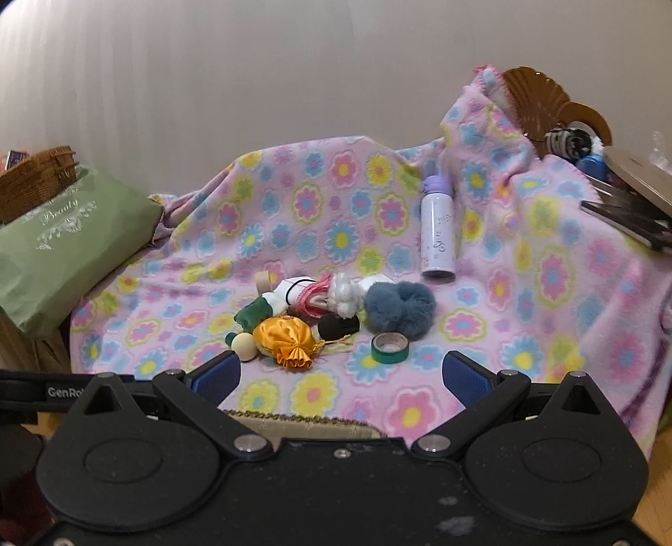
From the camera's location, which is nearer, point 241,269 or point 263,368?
point 263,368

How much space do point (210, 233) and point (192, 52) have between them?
45.7cm

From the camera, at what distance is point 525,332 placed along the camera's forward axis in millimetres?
349

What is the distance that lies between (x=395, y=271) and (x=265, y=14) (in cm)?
63.9

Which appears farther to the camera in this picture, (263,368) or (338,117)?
(338,117)

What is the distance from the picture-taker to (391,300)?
416 mm

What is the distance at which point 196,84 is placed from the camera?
575 millimetres

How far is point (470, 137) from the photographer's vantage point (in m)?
0.493

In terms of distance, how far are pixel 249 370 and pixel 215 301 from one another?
238 millimetres

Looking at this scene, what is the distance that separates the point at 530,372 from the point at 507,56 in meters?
0.632

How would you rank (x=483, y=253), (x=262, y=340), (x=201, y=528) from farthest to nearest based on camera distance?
(x=483, y=253) > (x=262, y=340) > (x=201, y=528)

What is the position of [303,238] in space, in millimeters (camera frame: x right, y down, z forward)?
(-78, -78, 608)

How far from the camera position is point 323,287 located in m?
0.476

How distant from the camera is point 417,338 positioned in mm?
410

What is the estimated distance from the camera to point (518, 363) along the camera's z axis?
32.6cm

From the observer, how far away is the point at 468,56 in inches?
19.71

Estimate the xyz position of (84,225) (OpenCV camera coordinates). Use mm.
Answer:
(-548, -110, 488)

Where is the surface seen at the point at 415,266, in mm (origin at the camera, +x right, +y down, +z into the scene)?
(134, -21, 577)

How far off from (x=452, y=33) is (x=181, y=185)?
722 mm

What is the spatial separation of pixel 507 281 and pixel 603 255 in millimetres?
193

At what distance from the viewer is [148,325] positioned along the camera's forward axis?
0.489 m

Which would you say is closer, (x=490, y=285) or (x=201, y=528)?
(x=201, y=528)

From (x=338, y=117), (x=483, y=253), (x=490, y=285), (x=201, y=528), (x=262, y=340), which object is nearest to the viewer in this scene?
(x=201, y=528)
